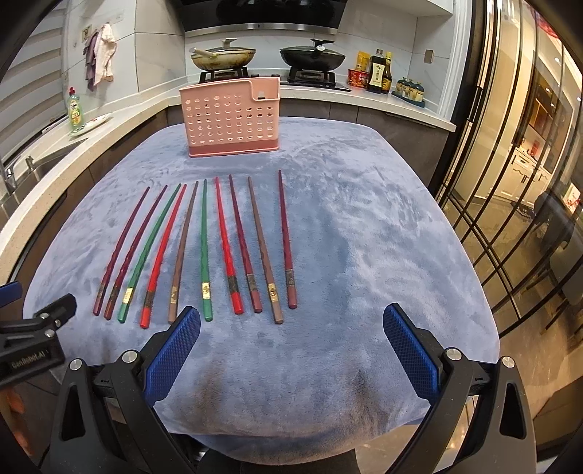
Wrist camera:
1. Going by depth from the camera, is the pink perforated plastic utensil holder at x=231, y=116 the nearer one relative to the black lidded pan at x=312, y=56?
yes
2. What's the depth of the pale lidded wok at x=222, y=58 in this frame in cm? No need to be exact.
I'd say 71 cm.
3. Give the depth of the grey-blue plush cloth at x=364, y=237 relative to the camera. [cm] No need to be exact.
Its depth is about 26 cm.
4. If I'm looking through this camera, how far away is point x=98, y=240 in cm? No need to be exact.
Around 24 cm.
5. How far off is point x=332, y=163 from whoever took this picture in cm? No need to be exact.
Its depth is about 39 cm.
